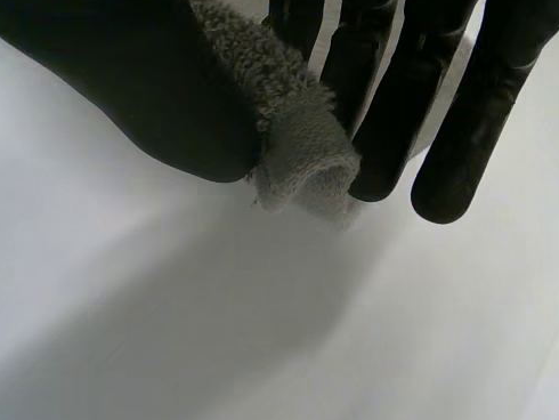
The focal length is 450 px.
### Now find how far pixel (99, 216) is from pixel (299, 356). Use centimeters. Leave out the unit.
13

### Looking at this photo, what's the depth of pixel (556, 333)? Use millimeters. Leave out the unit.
310

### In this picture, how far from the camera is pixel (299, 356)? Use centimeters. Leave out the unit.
24

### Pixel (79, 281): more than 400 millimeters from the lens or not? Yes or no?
no

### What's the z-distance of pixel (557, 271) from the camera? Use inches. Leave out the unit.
13

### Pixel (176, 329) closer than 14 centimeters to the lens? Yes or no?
no

